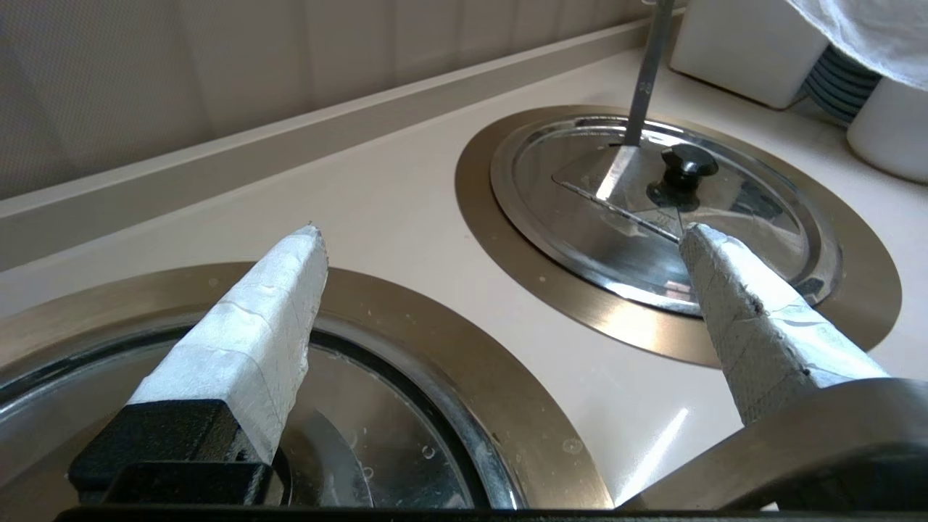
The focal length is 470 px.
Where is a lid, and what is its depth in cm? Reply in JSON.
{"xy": [600, 200], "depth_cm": 34.0}
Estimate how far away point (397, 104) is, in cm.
36.7
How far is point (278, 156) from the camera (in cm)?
31.3
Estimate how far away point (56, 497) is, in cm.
16.2
